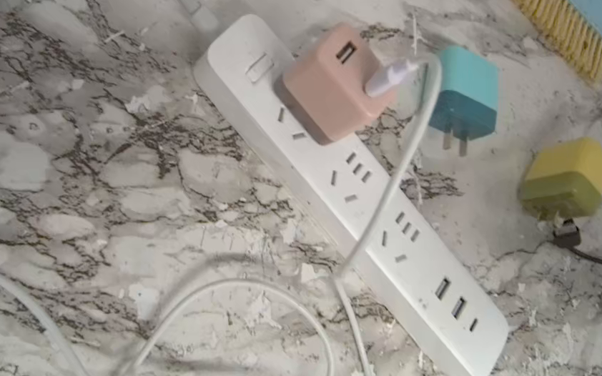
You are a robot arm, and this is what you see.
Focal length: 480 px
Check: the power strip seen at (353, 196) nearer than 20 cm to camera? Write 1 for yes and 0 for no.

0

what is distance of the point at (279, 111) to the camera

It's 24.3 cm away.

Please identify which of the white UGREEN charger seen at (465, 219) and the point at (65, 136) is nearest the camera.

This photo doesn't show any white UGREEN charger.

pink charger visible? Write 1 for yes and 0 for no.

1

